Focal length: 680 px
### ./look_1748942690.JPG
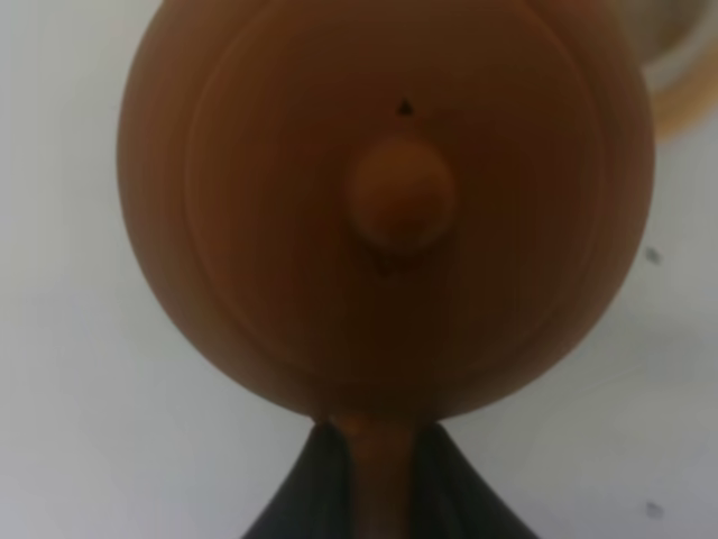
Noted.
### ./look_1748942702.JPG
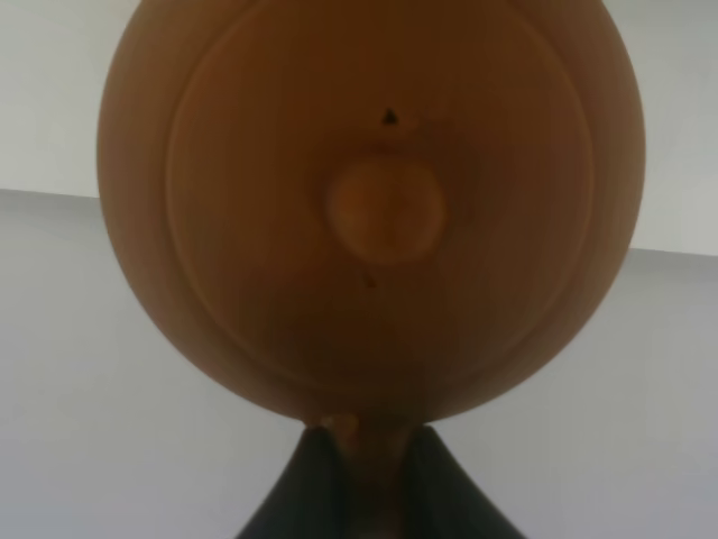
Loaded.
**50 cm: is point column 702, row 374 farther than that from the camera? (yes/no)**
no

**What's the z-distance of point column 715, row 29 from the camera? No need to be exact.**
around 19 cm

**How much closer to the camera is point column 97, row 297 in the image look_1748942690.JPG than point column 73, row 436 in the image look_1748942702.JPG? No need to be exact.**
9 cm

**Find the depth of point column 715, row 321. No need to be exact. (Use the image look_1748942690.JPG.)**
around 19 cm

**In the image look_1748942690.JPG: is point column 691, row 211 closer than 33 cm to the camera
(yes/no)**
yes

